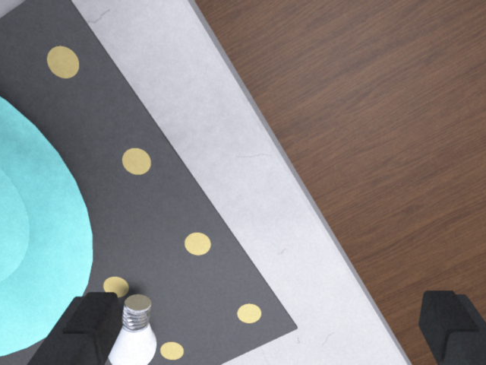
Input: How far am I from the bulb, measured at the fingertips?
Output: 11.2 cm
Input: To aim straight at pixel [1, 199], how far up or down in the gripper's frame should the gripper travel?
Output: up by 0.6 cm
Input: Aligning with pixel [11, 115]. Lateral correction? Vertical correction?
Output: left by 10.8 cm, then up by 5.0 cm
Input: In gripper-forward terms, how far away is pixel [1, 199] from the tips?
Output: 7.3 cm
Input: Relative to where the hand is now, is pixel [1, 199] left or right?
Output: left
Input: Pixel [11, 115]: still ahead of the fingertips after they advance 4 cm in the direction they face?
Output: yes
